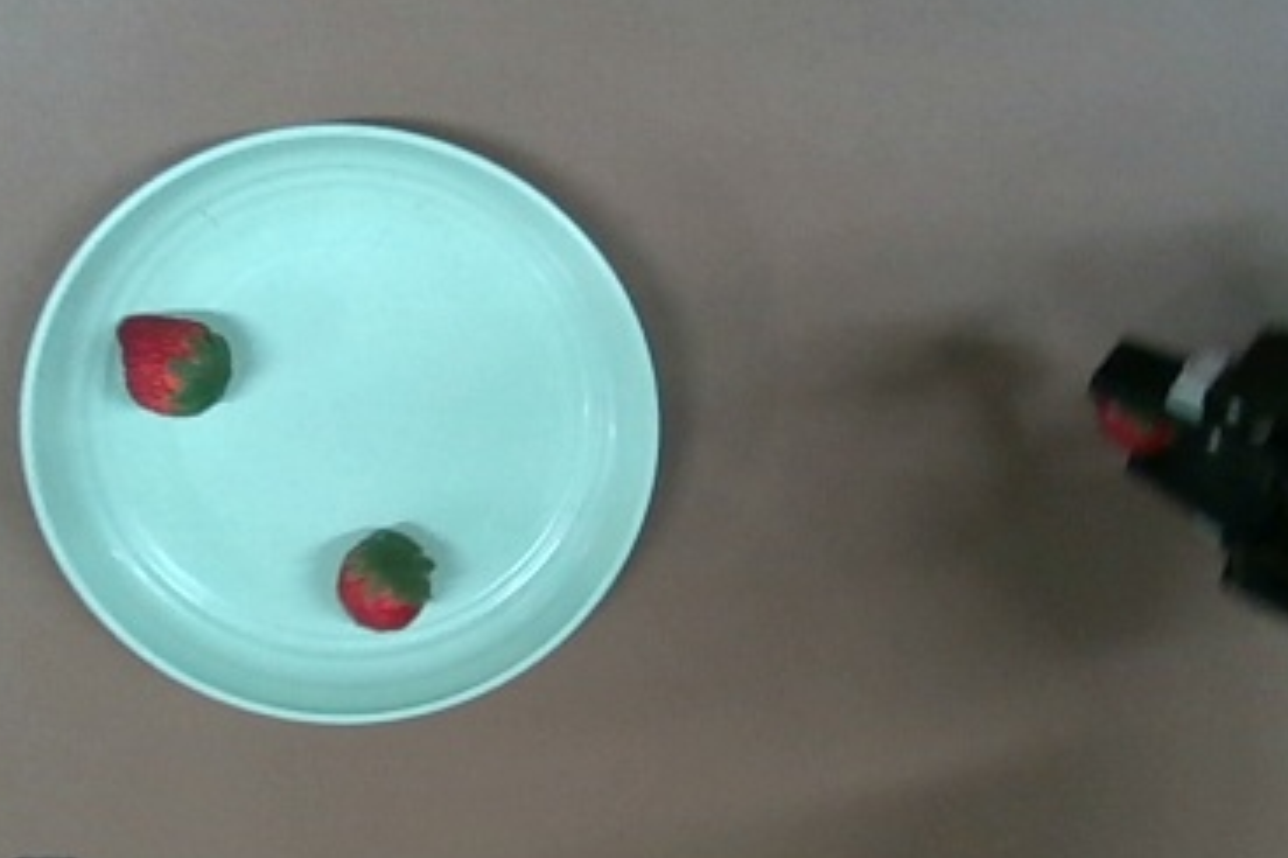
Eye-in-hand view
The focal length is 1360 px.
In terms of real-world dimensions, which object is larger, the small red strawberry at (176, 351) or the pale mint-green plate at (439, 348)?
The pale mint-green plate
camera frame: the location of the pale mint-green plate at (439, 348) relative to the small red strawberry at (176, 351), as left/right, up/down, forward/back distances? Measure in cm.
7.5 cm right, then 0.3 cm up, then 3.9 cm forward
